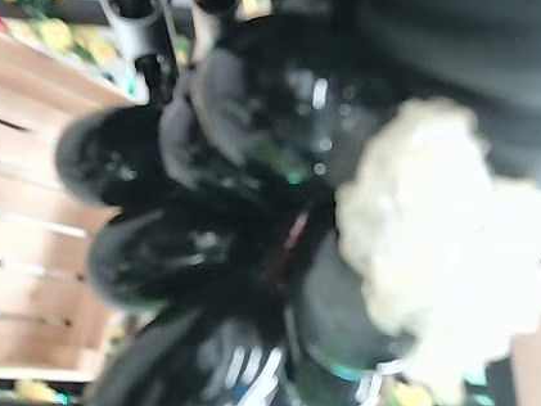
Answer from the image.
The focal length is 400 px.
> What depth would a depth sensor at the camera report for the point at (31, 148)? In cm, please. Tell me briefly.
It's about 69.5cm away.
> For this image, determine the depth of the point at (336, 189). In cm, please. Tell me briefly.
Maybe 6.5cm.
> How far into the scene is the point at (170, 400), counting from the camera? In cm, please. Tell me briefly.
Its depth is about 6.6cm.
> Depth of the point at (133, 13) from the viewer? In cm, please. Tell me briefly.
Looks like 11.1cm.
> What's the depth to the point at (197, 158)? In cm, please. Tell me briefly.
Roughly 7.5cm.
> Depth reading at the point at (57, 249)? In cm, please. Tell me briefly.
Estimated at 67.8cm.
> Give the depth of the point at (49, 321) relative to the camera. In cm, please. Tell me briefly.
Roughly 64.9cm.
> How distant is the point at (197, 158) from the point at (31, 148)? In cm, please. Tell me briefly.
I get 73.8cm.
